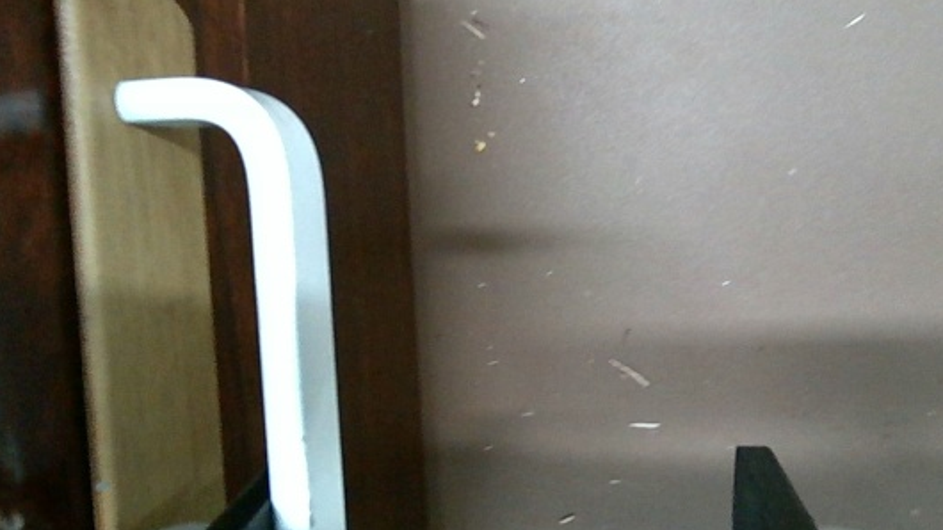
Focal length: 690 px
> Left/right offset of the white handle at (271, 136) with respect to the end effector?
left: 4.4 centimeters
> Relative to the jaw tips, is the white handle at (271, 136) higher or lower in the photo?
higher
